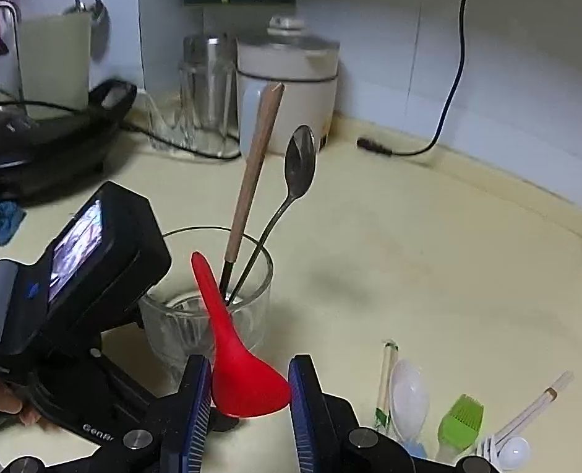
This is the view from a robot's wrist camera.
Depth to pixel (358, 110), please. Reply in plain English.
Looking through the camera, pixel (358, 110) is about 26.7 inches away.
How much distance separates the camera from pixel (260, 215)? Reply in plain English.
The depth of pixel (260, 215) is 18.6 inches.
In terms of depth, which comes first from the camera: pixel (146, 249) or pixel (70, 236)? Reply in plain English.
Comparing pixel (146, 249) and pixel (70, 236), the smaller distance from the camera belongs to pixel (146, 249).
